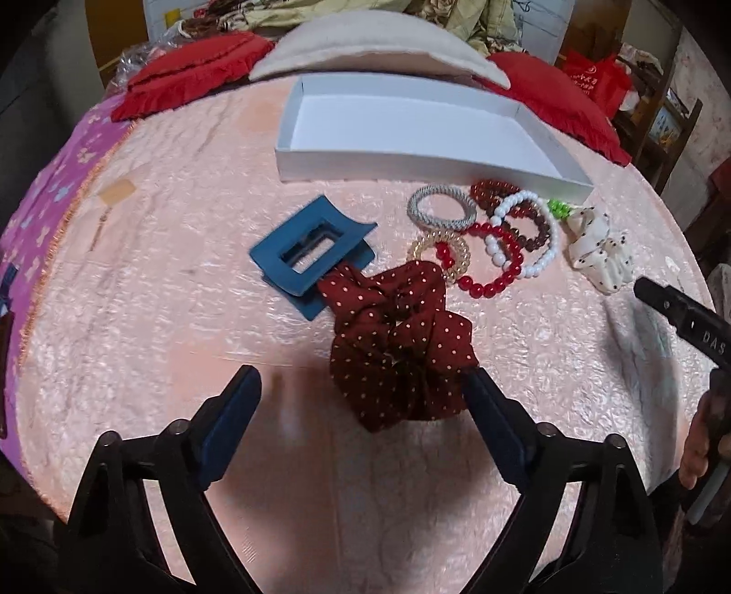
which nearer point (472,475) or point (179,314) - point (472,475)
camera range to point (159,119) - 29.2 cm
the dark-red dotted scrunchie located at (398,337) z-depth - 13.1 cm
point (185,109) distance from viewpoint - 30.0 cm
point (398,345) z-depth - 13.1 cm
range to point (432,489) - 12.1 cm
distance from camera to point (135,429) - 11.7 cm
